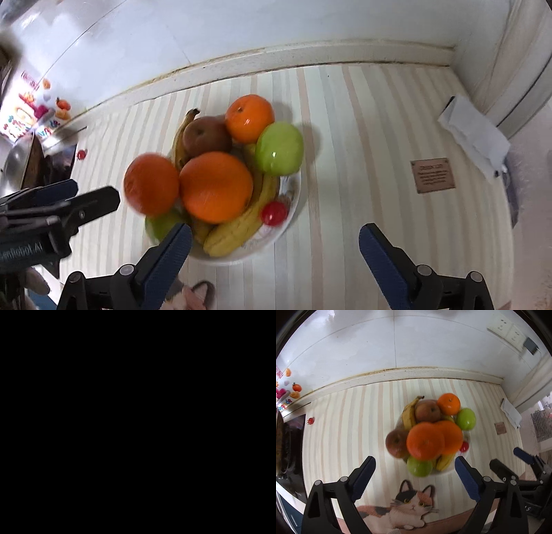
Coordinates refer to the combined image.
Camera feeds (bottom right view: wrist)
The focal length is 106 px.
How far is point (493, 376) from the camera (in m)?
0.37
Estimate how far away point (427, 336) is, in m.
0.21
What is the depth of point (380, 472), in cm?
25.3
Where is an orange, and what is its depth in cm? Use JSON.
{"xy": [425, 442], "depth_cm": 15.7}
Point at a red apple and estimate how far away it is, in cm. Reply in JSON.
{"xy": [396, 443], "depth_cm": 19.4}
